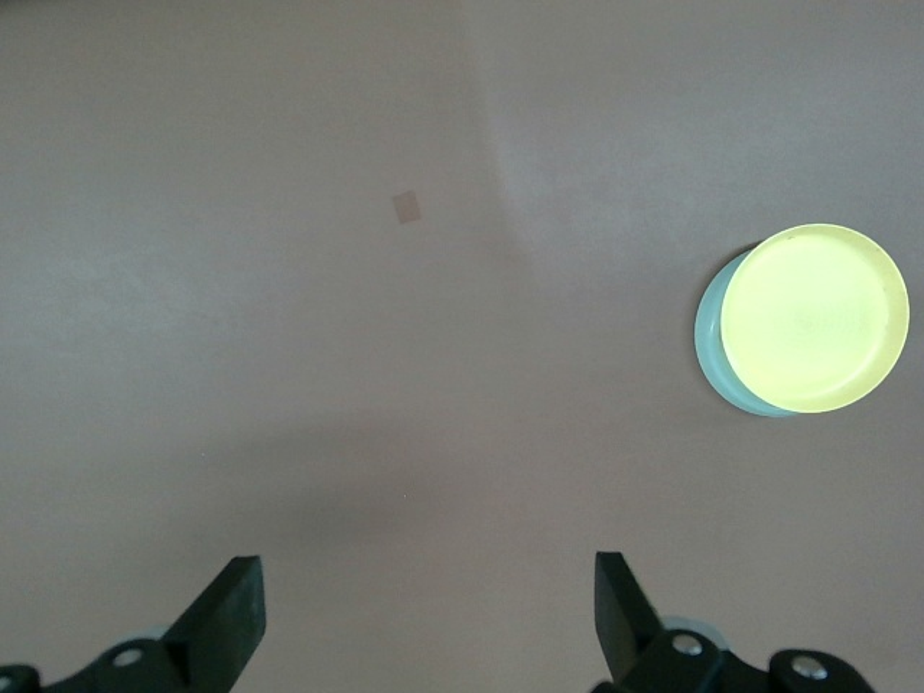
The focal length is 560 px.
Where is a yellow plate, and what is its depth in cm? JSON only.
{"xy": [812, 319], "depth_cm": 55.6}
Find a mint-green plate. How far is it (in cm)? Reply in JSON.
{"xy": [708, 341], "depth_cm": 56.6}
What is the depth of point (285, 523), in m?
0.61
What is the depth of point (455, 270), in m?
0.58
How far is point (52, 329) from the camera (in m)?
0.59
